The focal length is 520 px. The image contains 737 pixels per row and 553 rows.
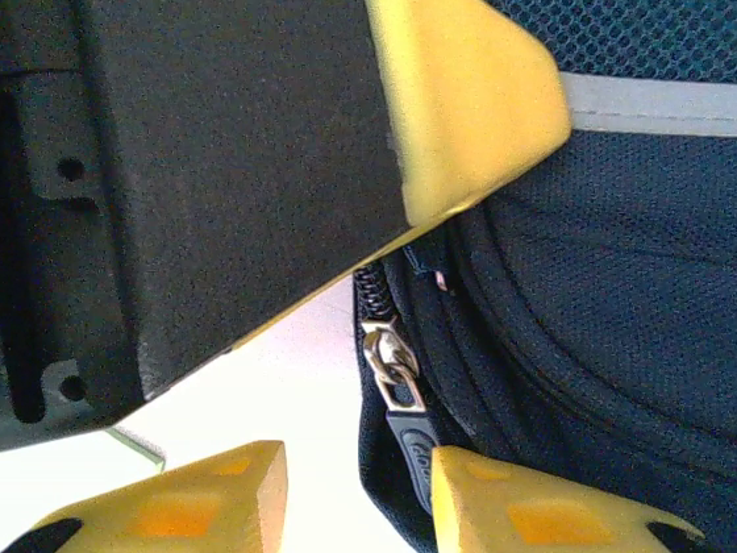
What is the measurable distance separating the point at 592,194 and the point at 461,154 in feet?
0.11

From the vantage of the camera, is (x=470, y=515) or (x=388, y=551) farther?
(x=388, y=551)

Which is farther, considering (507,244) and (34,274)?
(507,244)

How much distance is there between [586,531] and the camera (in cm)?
6.7

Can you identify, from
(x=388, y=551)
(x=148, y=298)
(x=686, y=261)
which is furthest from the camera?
(x=388, y=551)

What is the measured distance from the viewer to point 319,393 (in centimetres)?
21.4

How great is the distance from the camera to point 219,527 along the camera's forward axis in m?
0.06

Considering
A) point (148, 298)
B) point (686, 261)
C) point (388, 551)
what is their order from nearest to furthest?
point (148, 298)
point (686, 261)
point (388, 551)

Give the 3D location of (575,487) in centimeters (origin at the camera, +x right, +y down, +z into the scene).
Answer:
(3.0, 3.0, 7.4)

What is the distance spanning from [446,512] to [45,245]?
0.230 feet

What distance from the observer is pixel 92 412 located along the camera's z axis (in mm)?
60

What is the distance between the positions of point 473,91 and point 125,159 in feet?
0.14

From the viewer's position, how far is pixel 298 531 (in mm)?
215

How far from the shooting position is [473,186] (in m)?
0.07

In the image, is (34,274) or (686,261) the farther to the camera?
(686,261)

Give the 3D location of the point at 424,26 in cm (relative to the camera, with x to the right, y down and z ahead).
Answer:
(0.7, -3.0, 6.2)

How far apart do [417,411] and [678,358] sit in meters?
0.04

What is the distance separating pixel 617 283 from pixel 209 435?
19.6 centimetres

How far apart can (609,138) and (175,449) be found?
22.4cm

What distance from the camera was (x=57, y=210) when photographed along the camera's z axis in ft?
0.20

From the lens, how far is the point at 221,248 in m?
0.06

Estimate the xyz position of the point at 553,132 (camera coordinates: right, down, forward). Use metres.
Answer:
(0.029, -0.023, 0.082)

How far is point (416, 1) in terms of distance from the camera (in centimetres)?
6.2
